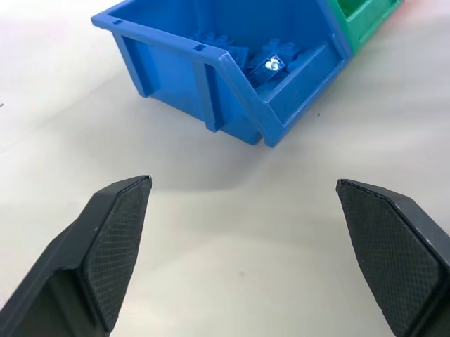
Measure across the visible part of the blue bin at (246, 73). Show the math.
Physical size ~ 18.2 cm
Opposite edges: (129, 73), (337, 73)
Size in pixels = 337 - 129 = 208 px
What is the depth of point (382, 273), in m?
0.074
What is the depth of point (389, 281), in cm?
7.1
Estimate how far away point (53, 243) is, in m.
0.063
